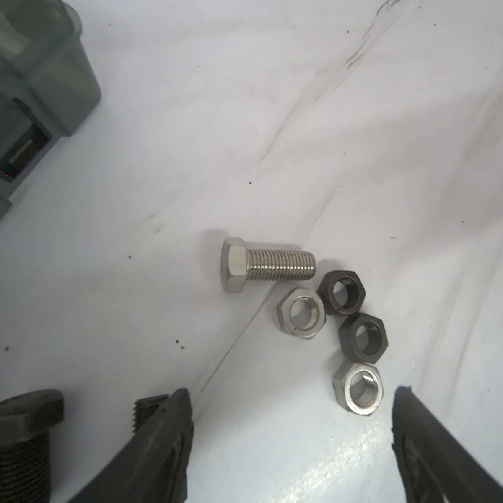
Dragging the mouse pointer from the silver bolt at (245, 264) to the black nut at (338, 276) in this image, which way would it move, left or right? right
If the black nut at (338, 276) were turned to face away from the silver bolt at (245, 264), which way would it face in the image, left or right? right
